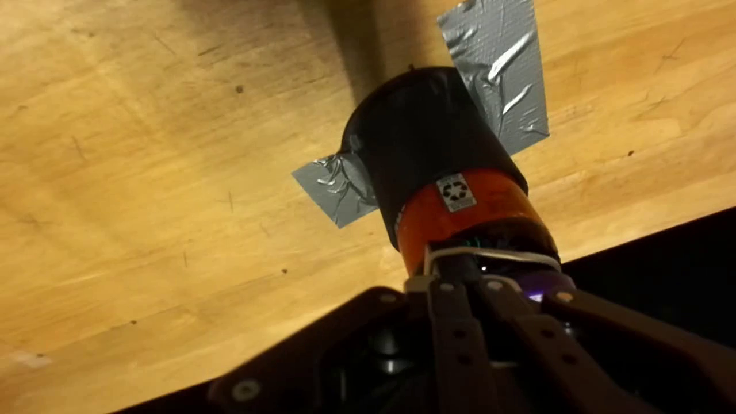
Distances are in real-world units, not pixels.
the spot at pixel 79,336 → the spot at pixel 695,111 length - 51.1 centimetres
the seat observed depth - Not in the image
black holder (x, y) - 425,126
